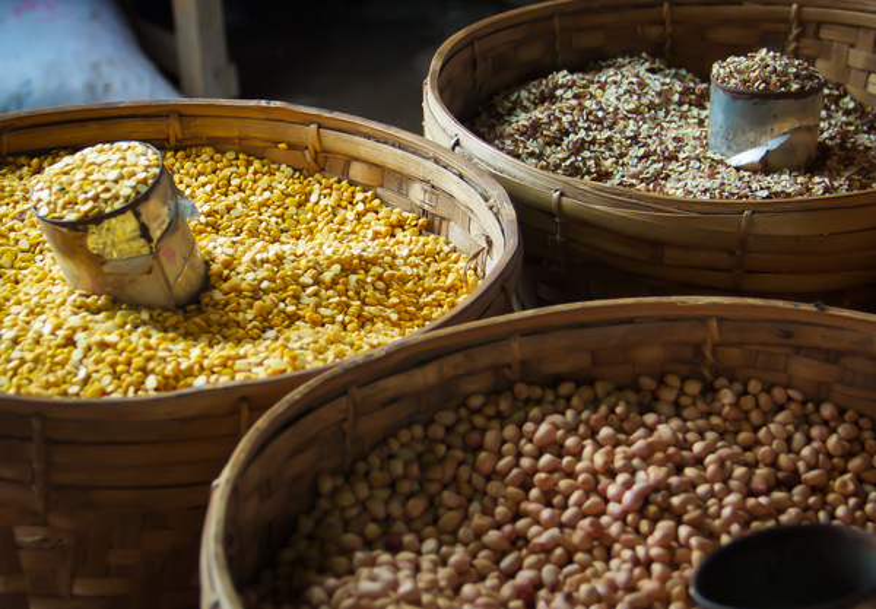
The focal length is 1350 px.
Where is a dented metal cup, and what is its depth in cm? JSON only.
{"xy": [135, 249], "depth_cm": 72.6}
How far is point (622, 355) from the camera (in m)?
0.682
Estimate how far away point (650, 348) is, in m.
0.679
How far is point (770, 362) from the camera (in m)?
0.676
